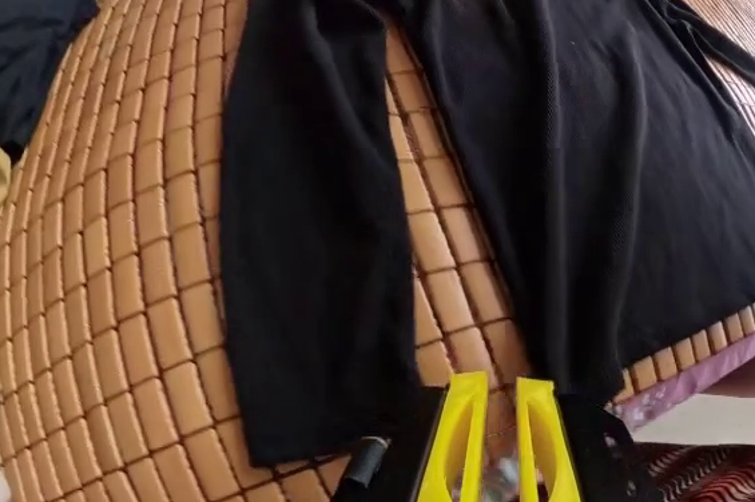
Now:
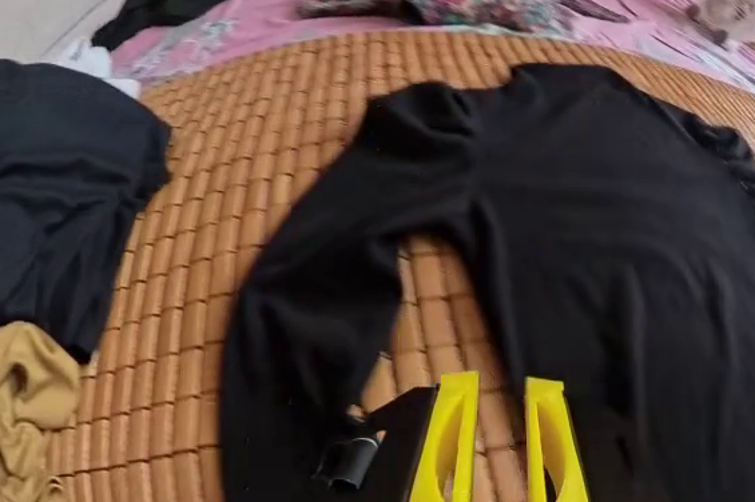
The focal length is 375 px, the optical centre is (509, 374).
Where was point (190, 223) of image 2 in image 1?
[120, 37]
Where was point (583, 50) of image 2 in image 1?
out of view
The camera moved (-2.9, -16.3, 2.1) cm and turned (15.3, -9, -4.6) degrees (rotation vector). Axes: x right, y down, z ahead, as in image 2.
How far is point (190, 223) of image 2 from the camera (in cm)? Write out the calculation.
Match in image 1: (120, 37)
Lens distortion: too large to triangulate
Depth ≈ 24.5 cm
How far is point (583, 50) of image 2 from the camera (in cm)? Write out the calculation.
Match in image 1: out of view, so can't triangulate
Depth ≈ 46.2 cm
